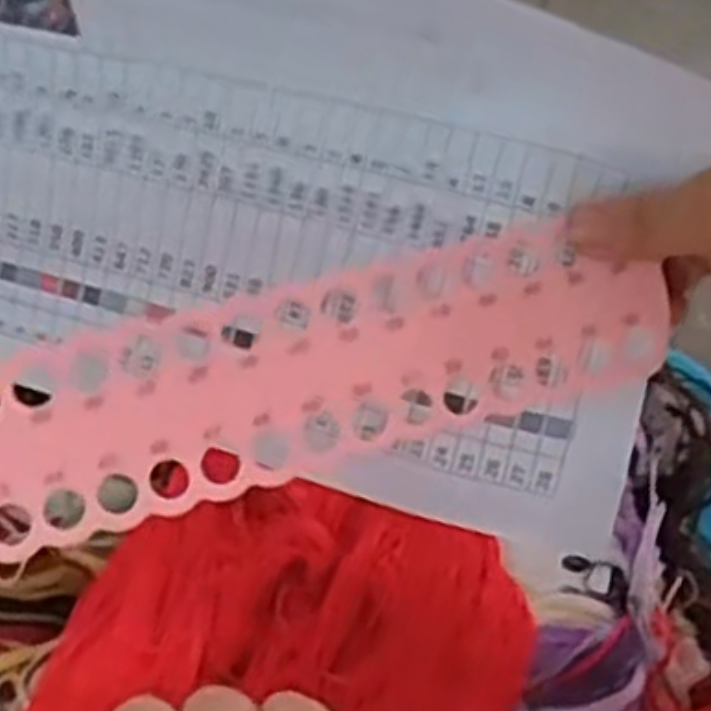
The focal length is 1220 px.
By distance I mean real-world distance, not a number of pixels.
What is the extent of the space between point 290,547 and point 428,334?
13.6 centimetres

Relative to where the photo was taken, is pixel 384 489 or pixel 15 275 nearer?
pixel 384 489

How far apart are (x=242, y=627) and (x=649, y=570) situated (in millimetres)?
173

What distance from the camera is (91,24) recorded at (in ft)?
1.367

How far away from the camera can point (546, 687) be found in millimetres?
489

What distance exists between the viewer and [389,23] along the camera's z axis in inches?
14.71

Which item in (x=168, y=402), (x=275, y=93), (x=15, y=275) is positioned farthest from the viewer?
(x=15, y=275)

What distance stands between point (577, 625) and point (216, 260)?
20.6cm

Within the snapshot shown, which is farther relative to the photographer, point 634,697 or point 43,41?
point 634,697

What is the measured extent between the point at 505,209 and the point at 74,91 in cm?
16.1

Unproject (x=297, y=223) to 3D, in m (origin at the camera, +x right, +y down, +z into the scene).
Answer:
(-0.021, -0.047, 0.430)

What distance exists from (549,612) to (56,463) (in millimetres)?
225

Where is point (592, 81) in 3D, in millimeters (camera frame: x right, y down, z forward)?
(71, -82, 359)

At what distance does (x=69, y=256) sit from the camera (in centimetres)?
46.1

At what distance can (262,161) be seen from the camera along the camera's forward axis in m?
0.430

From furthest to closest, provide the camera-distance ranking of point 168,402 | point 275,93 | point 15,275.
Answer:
point 15,275 → point 275,93 → point 168,402

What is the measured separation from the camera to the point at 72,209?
454mm

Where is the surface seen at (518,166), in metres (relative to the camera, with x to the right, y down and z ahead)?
(0.054, -0.063, 0.401)

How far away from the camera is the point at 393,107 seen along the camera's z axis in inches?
16.12

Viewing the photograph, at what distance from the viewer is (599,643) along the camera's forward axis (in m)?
0.491

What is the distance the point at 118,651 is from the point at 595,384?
222 millimetres

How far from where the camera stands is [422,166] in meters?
0.411
